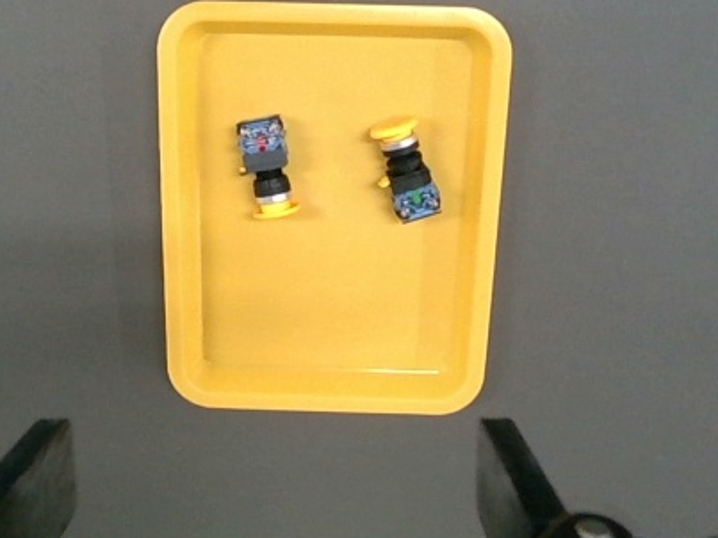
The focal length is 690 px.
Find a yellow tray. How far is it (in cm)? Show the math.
Location: (335, 305)
Endpoints: (325, 410), (336, 6)
Apparent size = √((336 − 325)² + (410 − 6)²) = 404 px
True size ≈ 32.9 cm
Distance from the camera = focal length × true size / apparent size = 690 × 32.9 / 404 = 56.2 cm
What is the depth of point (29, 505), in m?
0.128
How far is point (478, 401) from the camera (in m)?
0.604
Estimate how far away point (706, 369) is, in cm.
59.0
